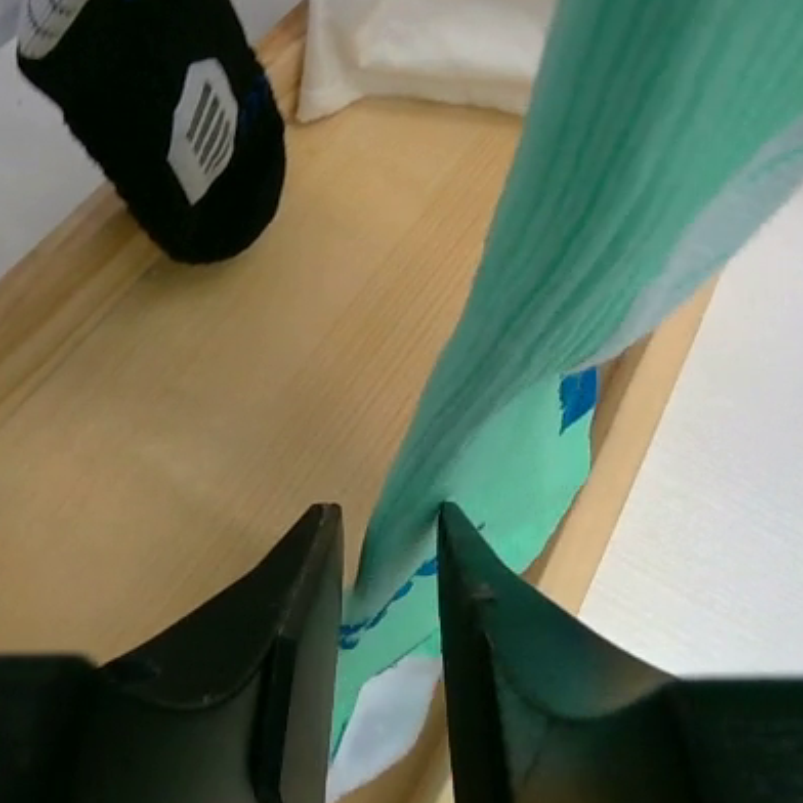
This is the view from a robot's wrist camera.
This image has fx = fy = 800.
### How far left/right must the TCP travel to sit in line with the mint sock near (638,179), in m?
Right by 0.029 m.

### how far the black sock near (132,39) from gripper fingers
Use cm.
~17.8 cm.

